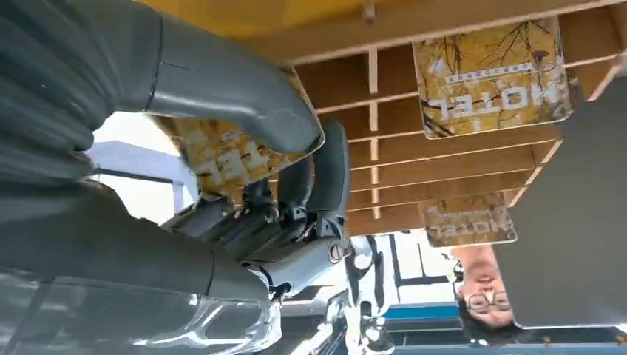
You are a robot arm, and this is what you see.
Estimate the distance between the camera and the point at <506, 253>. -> 28.1 centimetres
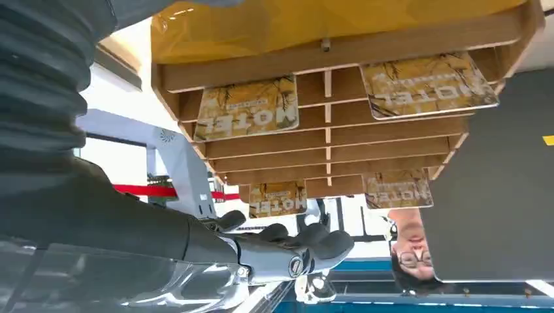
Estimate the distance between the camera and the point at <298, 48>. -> 15.4 centimetres
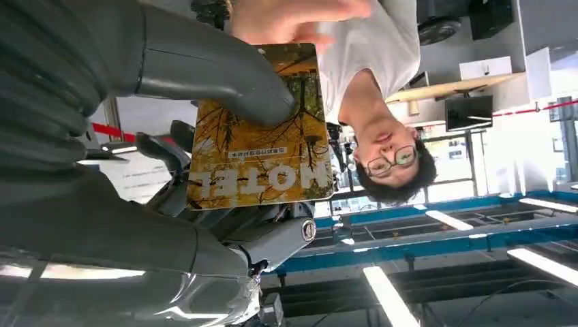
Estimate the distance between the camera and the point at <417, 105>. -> 290.5 centimetres
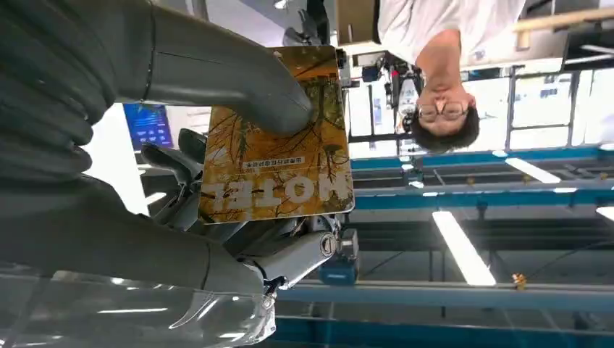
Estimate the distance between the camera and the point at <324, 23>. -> 185.6 centimetres
